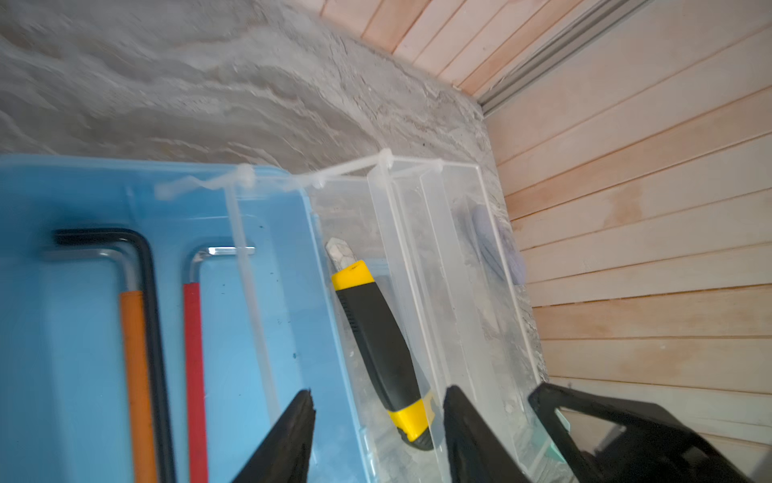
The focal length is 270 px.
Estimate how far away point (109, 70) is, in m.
0.205
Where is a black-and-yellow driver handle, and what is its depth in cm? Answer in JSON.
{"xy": [379, 337], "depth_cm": 19.3}
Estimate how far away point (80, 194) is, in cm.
14.7
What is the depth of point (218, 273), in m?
0.218
